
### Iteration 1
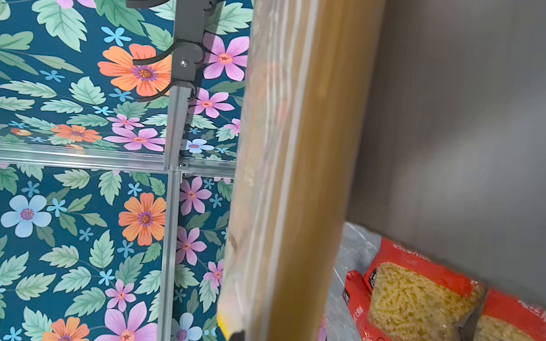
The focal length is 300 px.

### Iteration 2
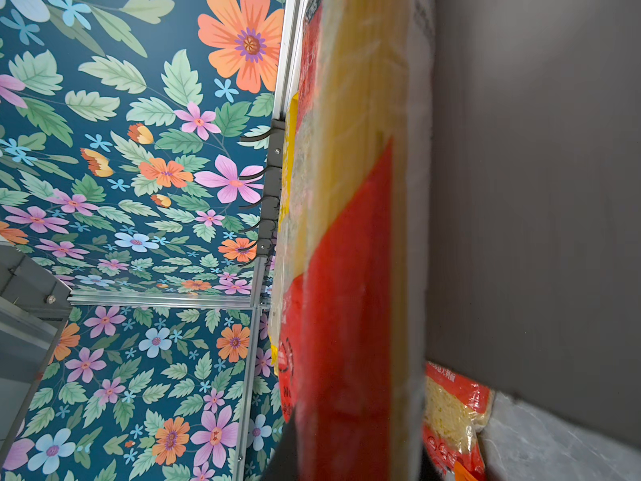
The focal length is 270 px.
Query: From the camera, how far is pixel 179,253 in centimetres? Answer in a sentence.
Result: The z-distance from the camera to pixel 179,253 is 75.4 cm.
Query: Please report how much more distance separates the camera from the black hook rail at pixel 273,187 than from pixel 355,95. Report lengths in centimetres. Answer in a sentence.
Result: Along the optical axis, the black hook rail at pixel 273,187 lies beyond pixel 355,95 by 44.6 cm.
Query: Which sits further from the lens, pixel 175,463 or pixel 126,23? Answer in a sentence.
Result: Between pixel 126,23 and pixel 175,463, the greater distance from the camera belongs to pixel 175,463.
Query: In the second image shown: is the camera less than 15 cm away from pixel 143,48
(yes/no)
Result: no
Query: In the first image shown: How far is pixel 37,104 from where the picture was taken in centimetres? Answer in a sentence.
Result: The distance between the camera and pixel 37,104 comes out to 48.9 cm.
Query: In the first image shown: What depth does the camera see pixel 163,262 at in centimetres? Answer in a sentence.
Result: The estimated depth of pixel 163,262 from the camera is 69.4 cm.
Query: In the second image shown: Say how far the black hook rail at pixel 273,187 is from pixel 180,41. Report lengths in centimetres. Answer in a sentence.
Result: The direct distance between the black hook rail at pixel 273,187 and pixel 180,41 works out to 23.1 cm.
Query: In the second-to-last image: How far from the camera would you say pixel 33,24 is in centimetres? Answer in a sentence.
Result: Pixel 33,24 lies at roughly 33.9 cm from the camera.
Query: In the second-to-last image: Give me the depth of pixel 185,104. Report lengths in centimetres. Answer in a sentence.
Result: Pixel 185,104 sits 46.3 cm from the camera.
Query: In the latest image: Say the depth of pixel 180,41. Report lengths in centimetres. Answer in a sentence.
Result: The camera depth at pixel 180,41 is 34.2 cm.
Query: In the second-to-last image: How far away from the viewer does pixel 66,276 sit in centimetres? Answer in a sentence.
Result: From the lens, pixel 66,276 is about 63.8 cm away.
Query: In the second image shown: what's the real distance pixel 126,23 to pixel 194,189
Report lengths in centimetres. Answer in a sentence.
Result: The estimated distance from pixel 194,189 to pixel 126,23 is 26.9 cm.
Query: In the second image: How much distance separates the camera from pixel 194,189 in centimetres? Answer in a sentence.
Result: The camera is separated from pixel 194,189 by 55.6 cm.
